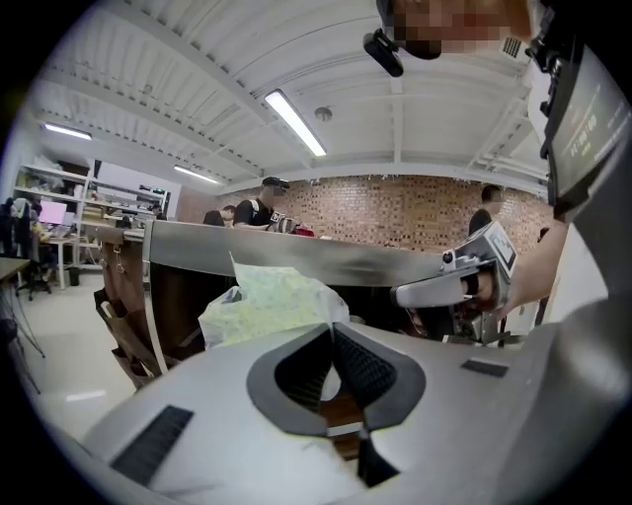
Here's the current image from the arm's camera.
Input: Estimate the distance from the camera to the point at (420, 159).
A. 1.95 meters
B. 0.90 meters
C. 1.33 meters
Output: A.
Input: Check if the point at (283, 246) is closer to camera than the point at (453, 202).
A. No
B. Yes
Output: B.
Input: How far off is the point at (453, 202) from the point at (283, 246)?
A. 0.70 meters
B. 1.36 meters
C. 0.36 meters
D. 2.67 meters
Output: D.
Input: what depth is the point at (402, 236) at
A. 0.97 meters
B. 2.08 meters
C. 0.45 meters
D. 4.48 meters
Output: B.
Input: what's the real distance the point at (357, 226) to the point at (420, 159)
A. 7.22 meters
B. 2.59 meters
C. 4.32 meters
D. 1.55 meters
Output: D.
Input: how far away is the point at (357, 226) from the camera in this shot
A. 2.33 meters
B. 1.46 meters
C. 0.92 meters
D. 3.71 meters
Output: A.
